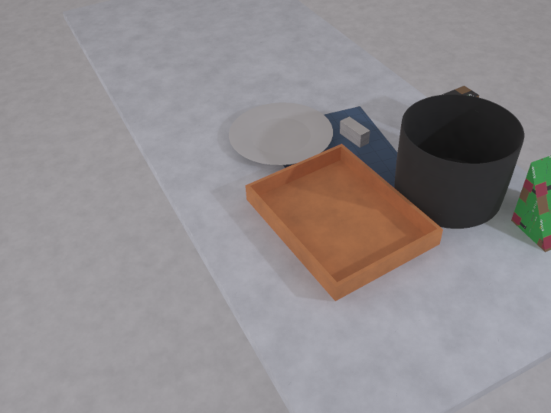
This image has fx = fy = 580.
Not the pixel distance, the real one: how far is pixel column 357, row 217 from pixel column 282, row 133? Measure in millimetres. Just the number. 325
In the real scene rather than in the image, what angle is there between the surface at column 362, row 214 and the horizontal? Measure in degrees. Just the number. 0
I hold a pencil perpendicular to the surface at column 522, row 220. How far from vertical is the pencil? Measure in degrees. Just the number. 90
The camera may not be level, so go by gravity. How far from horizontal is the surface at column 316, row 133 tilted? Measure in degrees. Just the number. 16
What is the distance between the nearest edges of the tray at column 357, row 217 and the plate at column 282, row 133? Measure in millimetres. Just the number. 22
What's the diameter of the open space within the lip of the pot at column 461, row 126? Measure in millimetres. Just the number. 220
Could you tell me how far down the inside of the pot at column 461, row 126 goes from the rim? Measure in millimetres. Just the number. 161
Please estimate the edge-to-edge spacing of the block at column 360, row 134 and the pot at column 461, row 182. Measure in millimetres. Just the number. 113
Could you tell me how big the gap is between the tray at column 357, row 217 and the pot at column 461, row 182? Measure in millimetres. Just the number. 6
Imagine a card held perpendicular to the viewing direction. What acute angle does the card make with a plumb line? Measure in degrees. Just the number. 44
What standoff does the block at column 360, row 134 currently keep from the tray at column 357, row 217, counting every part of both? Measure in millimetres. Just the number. 58
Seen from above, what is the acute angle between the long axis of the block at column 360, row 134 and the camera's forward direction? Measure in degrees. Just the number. 34
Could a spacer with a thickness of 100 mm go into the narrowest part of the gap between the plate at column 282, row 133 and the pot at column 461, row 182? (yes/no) yes
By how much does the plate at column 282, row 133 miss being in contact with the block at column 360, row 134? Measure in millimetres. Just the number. 18
